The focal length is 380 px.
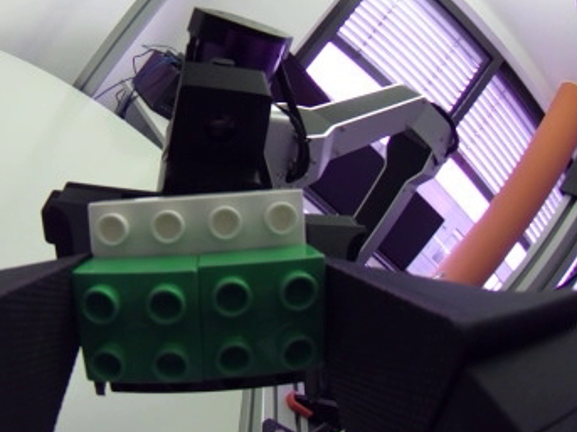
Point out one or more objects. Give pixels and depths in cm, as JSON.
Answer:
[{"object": "green brick", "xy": [209, 308], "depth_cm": 10.0}, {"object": "white brick", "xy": [202, 222], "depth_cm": 11.2}]

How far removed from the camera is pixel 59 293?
0.08 metres

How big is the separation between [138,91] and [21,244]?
124.7 centimetres

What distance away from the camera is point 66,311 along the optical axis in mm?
86

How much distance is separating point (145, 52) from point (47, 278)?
1.64 meters

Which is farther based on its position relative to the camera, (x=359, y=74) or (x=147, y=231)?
(x=359, y=74)

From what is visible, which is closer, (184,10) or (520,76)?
(184,10)

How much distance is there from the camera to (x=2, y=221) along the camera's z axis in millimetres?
343

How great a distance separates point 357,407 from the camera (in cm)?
8.5

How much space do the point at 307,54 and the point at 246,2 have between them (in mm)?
505

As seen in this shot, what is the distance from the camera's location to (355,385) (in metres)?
0.09

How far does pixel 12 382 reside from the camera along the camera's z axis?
0.06 m

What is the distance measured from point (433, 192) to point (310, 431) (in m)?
2.52

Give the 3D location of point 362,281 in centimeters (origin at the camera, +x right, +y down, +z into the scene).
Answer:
(1.7, 1.5, 8.6)

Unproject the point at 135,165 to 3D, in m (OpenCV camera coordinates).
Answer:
(-0.344, -0.111, 0.808)

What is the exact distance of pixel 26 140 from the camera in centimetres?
50.4

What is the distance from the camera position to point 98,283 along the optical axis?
0.301 ft

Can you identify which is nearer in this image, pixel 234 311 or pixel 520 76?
pixel 234 311
